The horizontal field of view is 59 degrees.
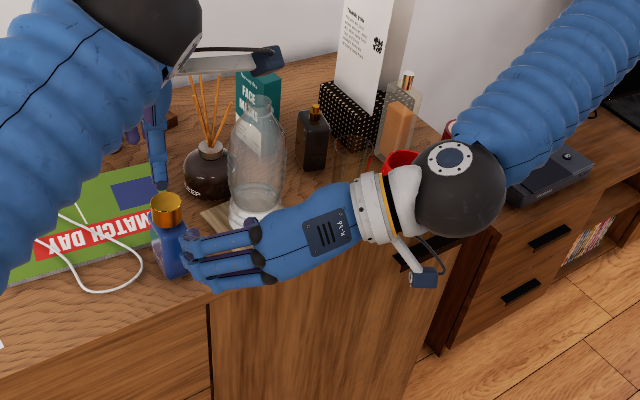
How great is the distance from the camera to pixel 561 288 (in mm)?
1842

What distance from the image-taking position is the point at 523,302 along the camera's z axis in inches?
65.36

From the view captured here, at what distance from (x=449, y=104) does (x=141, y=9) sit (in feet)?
3.887

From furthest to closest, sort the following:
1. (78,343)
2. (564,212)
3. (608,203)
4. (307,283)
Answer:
(608,203) > (564,212) > (307,283) > (78,343)

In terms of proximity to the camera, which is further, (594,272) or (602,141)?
(594,272)

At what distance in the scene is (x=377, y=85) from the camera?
0.781 metres

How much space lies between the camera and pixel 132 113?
0.329 metres

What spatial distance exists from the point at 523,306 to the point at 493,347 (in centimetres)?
15.6

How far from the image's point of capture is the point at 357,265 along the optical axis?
2.630 ft

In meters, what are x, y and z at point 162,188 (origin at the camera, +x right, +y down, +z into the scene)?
(-0.155, -0.011, 0.560)

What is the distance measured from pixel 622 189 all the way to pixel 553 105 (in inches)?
59.42

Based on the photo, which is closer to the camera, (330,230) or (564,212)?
(330,230)

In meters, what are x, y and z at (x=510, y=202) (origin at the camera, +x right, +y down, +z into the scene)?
(0.445, 0.006, 1.325)

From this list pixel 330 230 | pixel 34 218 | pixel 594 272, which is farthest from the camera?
pixel 594 272

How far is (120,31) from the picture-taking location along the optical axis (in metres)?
0.324

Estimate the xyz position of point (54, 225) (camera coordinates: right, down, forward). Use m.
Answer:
(-0.142, 0.014, 0.303)

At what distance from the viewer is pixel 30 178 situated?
27.9cm

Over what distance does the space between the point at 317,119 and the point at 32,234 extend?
1.699 feet

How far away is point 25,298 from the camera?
61.1cm

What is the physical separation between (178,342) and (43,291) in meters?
0.160

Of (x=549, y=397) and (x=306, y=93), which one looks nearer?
(x=306, y=93)

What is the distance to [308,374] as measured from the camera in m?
0.936

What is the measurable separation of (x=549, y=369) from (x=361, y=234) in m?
1.351
